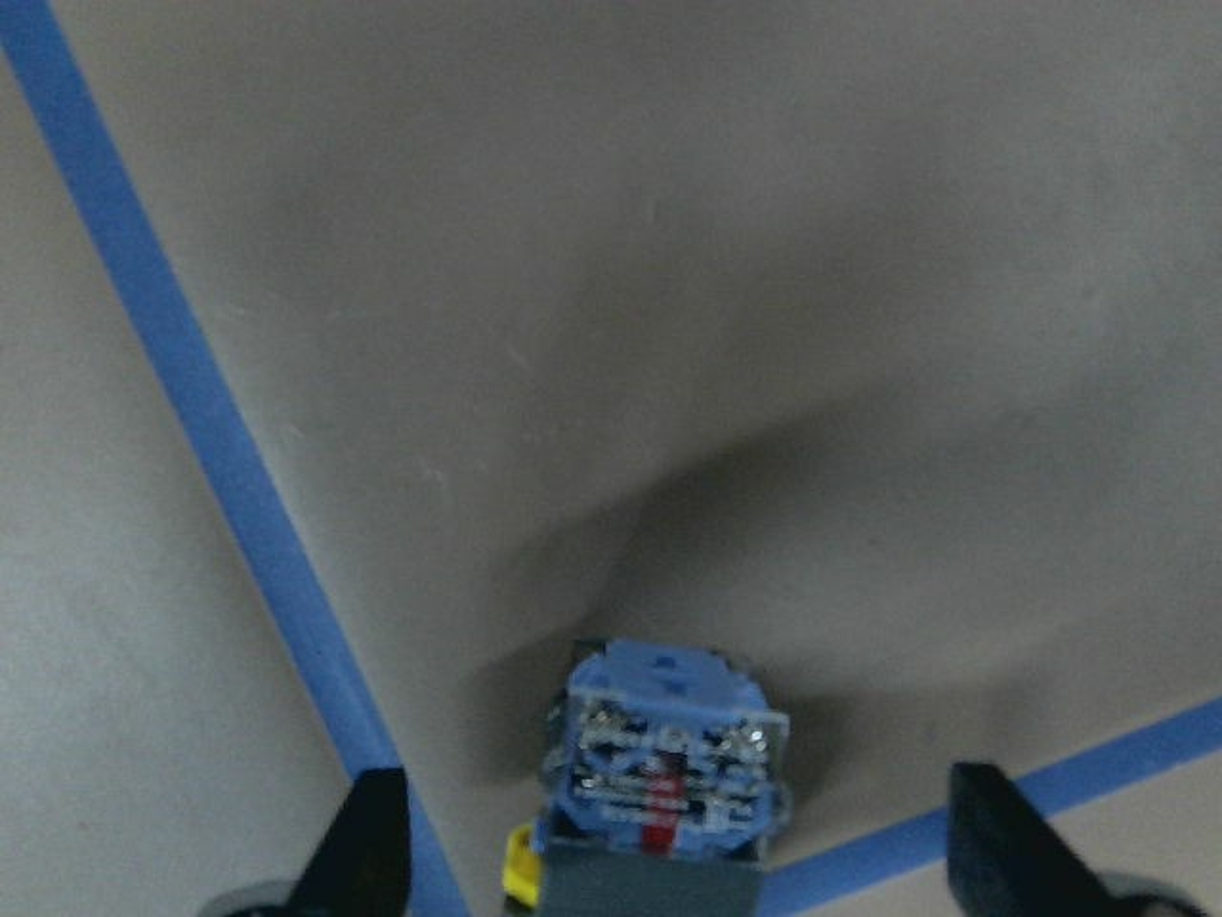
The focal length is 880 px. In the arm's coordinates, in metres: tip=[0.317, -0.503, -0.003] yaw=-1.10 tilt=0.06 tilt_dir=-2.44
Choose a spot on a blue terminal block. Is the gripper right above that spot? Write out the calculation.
Blue terminal block: at (669, 801)
Spot straight below the gripper: (684, 779)
Gap right in the image: about -0.006 m
Gap up in the image: about 0.013 m, ignoring height (the point only appears below the landing spot because of the viewpoint)
Image right, in the arm's axes = (cos(yaw), sin(yaw)) = (cos(-1.10), sin(-1.10)) = (0.454, -0.891)
Image up, in the arm's axes = (-sin(yaw), cos(yaw)) = (0.891, 0.454)
Move = gap right * image right + gap up * image up = -0.006 * (0.454, -0.891) + 0.013 * (0.891, 0.454) = (0.009, 0.011) m
Target = tip + move = (0.317, -0.503) + (0.009, 0.011) = (0.326, -0.492) m
Length of the move = sqrt(0.009^2 + 0.011^2) = 0.014 m
Lined up (within 0.02 m)? 0.014 < 0.02, so yes
